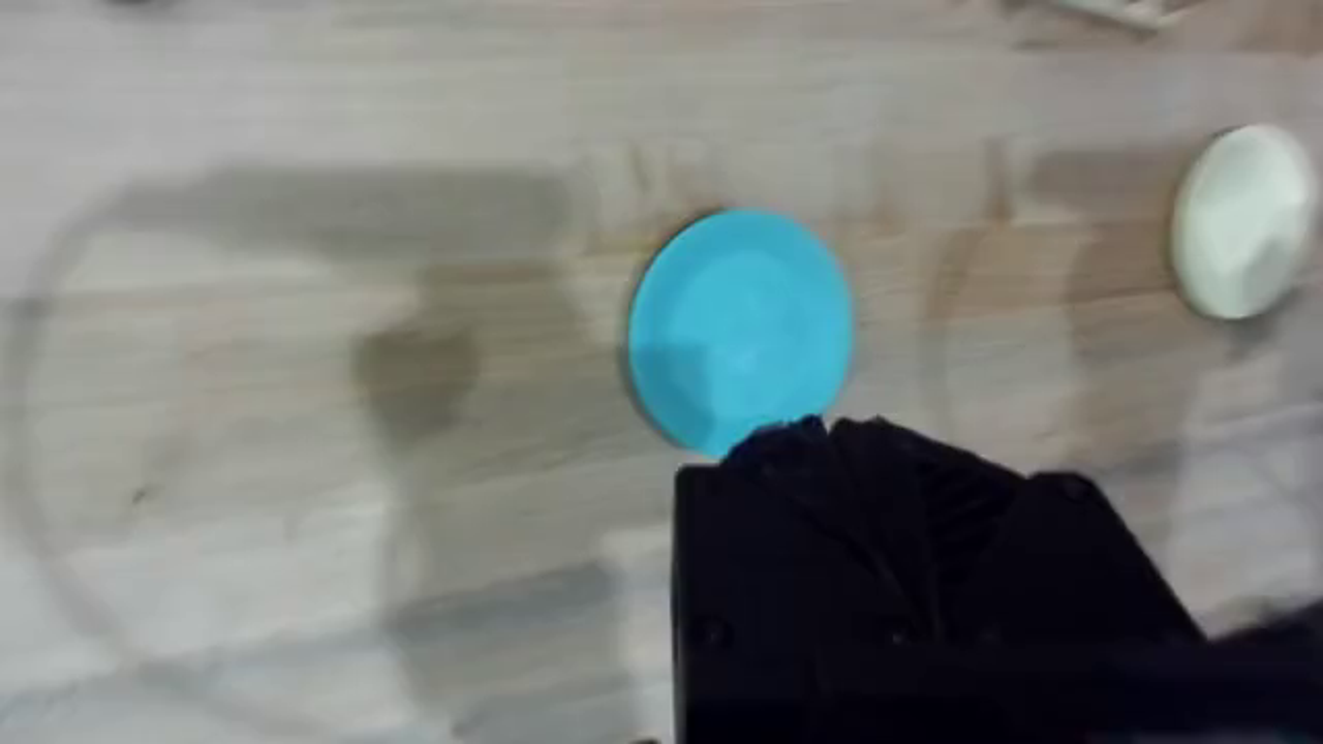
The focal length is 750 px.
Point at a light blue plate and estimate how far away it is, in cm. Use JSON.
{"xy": [739, 329], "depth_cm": 35.3}
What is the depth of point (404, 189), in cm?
29.7
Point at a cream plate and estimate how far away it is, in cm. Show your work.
Position in the image: (1245, 220)
Endpoints: (1223, 318), (1262, 124)
Span in the image = √((1262 − 1223)² + (318 − 124)²) = 198 px
True span ≈ 11.6 cm
Depth = focal length × true span ÷ span in the image = 750 × 11.6 ÷ 198 = 43.9 cm
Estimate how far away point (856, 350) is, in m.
0.382
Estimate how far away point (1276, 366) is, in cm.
50.0
